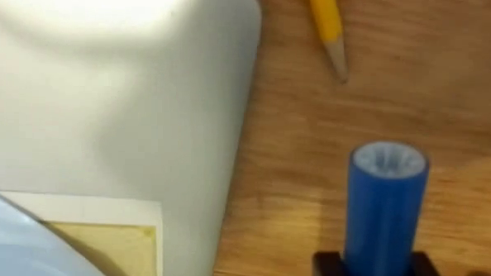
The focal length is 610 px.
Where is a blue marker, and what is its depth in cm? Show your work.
Position in the image: (387, 164)
Opposite edges: (345, 243), (409, 256)
Span in the image = √((409 − 345)² + (256 − 243)²) = 65 px
Real span ≈ 1.6 cm
Depth = focal length × real span ÷ span in the image = 610 × 1.6 ÷ 65 = 15.0 cm
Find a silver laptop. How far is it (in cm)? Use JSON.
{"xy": [42, 49], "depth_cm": 18.4}
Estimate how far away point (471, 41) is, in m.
0.20
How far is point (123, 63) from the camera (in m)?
0.19
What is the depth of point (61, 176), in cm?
20.9
